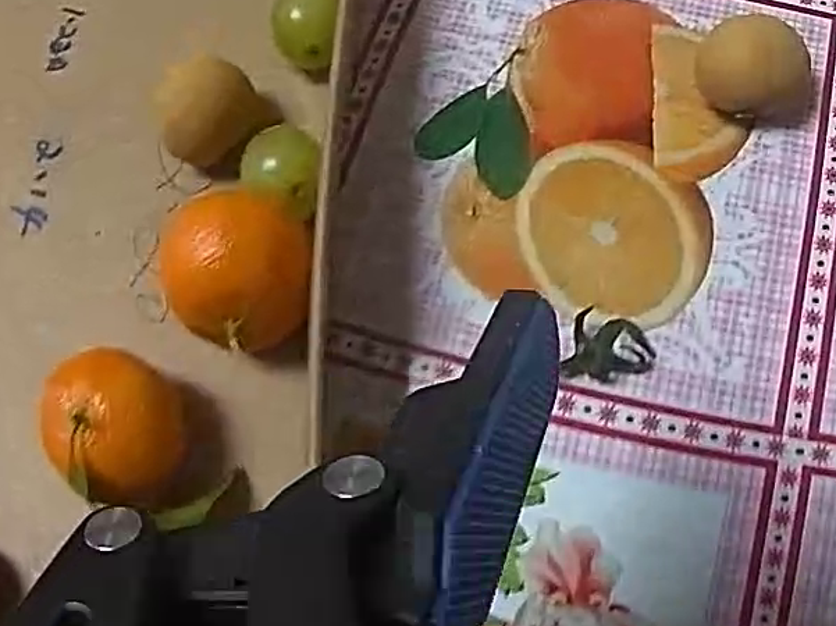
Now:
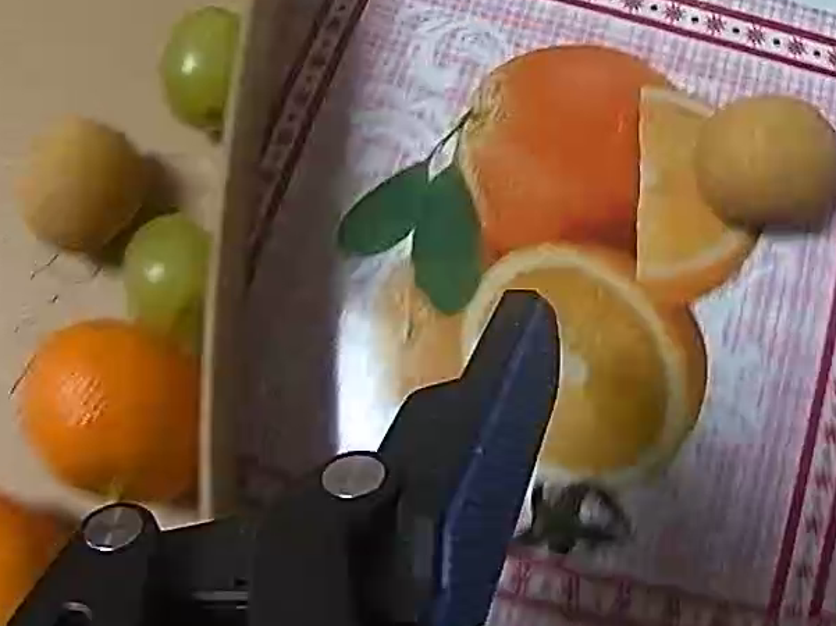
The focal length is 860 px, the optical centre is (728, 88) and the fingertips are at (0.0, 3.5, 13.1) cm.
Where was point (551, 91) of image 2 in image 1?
[580, 31]
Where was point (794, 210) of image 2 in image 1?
[778, 111]
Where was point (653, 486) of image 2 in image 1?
[672, 324]
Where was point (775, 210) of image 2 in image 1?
[762, 111]
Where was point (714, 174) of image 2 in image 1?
[712, 85]
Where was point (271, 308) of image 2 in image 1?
[361, 202]
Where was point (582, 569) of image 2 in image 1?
[615, 395]
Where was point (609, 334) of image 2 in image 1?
[634, 206]
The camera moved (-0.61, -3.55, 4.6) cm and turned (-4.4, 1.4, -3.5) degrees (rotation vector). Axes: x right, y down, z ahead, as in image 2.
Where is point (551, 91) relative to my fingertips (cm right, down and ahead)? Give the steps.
In image 1: (580, 31)
Lens distortion: small
Corrected for the turn = (580, 31) rotated by (4.4, -1.4, 3.5) degrees = (563, -46)
Parallax in y = -46 - 91 = -137 px
Pixels from centre = -46 - 88 = -134 px
Depth = (focal length · move down - pixels from centre · move ahead) / parallax = (860 · (-3.55) - (-134) · 4.6) / (-137) = (-3053 - (-616.4)) / (-137) = -2436.6 / (-137) = 17.8 cm
Right of the camera = (x - centre x) · depth / focal length = (551 - 728) · 17.8 / 860 = -3.7 cm
Down from the camera = (y - centre y) · depth / focal length = (91 - 88) · 17.8 / 860 = 0.1 cm
Offset = (right, down, depth) - fingertips = (-3.7, 0.1, 17.8) - (0.0, 3.5, 13.1) = (-3.7, -3.4, 4.7) cm
Between the fingers? no
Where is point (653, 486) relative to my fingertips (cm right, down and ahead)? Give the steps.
In image 1: (672, 324)
Lens distortion: too large to triangulate
Depth ≈ 14.6 cm
Right of the camera ≈ -1.4 cm
Down from the camera ≈ 7.3 cm
Offset = (right, down, depth) - fingertips = (-1.4, 7.3, 14.6) - (0.0, 3.5, 13.1) = (-1.4, 3.8, 1.5) cm
Between the fingers? no
